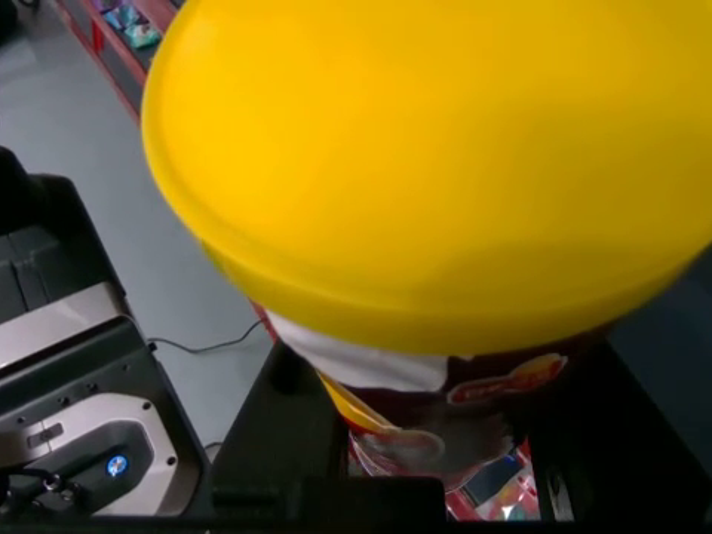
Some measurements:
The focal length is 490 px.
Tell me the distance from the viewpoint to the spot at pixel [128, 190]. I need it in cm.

~173.8 centimeters.

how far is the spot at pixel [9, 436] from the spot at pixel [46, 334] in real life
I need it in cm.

~9.5 centimeters.

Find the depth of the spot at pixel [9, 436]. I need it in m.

~0.430 meters.

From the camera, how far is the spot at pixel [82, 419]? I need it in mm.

~447 millimeters.

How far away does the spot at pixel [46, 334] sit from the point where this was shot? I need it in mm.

~483 millimeters.

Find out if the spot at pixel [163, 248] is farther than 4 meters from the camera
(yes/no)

No.

